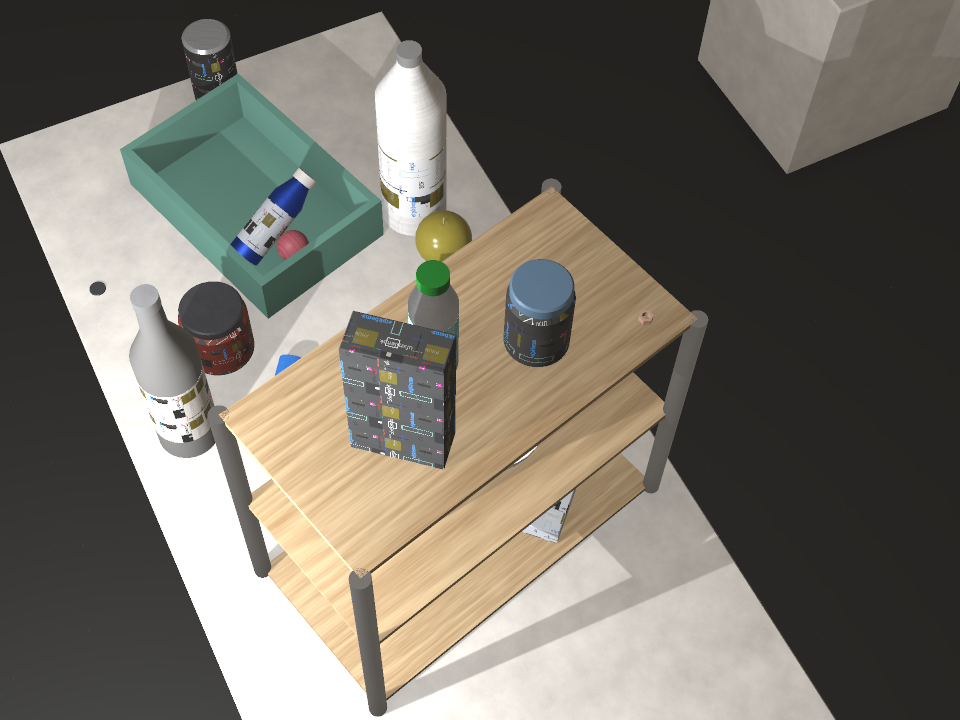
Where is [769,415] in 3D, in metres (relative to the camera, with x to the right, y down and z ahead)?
(0.509, 0.098, 2.463)

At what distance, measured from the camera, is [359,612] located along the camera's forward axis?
4.212 ft

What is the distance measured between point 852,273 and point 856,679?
2.584ft

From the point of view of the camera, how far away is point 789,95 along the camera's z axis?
2617 mm

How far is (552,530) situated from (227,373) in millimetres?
462

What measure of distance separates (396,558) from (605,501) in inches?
13.42

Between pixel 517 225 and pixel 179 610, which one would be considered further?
pixel 179 610

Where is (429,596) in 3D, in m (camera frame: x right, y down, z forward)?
(-0.051, 0.241, 1.427)

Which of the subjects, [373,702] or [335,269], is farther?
[335,269]

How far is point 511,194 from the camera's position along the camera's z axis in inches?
106.43

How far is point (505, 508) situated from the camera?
1.48m

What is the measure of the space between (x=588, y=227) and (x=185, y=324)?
1.783ft

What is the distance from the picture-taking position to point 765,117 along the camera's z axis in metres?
2.73

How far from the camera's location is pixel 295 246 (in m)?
1.83

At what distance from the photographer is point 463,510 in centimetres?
147.8

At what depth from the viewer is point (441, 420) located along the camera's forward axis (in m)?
1.22

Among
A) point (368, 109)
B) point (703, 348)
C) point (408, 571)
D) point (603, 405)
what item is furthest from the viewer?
point (703, 348)
